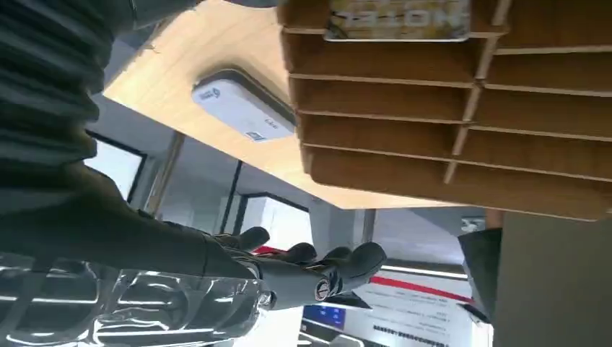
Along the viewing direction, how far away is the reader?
about 15.0 inches
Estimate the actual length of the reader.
about 5.0 inches
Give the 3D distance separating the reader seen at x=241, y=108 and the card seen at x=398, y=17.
about 10.5 inches
